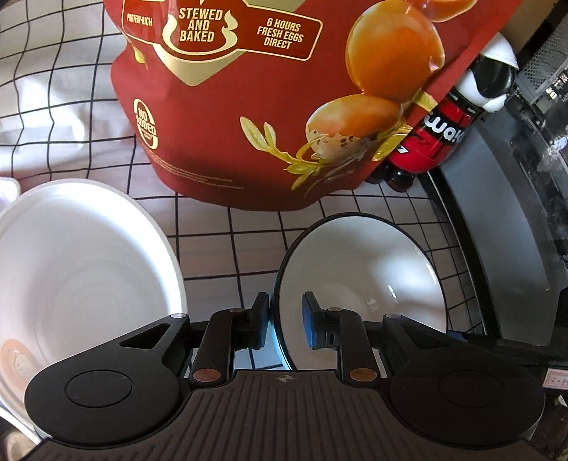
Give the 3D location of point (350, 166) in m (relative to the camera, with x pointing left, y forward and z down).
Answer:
(-0.061, 0.236, -0.063)

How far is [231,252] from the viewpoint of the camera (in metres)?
0.225

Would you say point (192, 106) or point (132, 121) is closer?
point (192, 106)

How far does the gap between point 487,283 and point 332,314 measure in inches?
11.25

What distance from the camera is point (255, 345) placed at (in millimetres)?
99

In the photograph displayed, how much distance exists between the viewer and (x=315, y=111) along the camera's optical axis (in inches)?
6.15

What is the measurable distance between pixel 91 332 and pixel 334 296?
0.194 m

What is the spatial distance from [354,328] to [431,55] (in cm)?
17.7

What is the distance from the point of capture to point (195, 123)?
0.148 m

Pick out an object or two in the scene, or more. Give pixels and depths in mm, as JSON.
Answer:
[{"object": "checked tabletop", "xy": [219, 248], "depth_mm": 223}, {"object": "plain white bowl", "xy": [82, 262], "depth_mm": 173}, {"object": "black-rimmed bowl", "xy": [358, 276], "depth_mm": 195}]

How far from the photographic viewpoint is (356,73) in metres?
0.135

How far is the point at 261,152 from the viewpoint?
7.04 inches

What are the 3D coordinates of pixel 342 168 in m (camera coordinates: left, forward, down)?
(-0.053, 0.233, -0.060)

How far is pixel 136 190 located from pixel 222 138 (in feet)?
0.380

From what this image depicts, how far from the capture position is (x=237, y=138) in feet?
0.539

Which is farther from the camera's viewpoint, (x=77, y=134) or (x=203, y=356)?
(x=77, y=134)

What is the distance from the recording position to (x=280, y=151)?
0.181 m

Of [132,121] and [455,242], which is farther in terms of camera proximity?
[455,242]
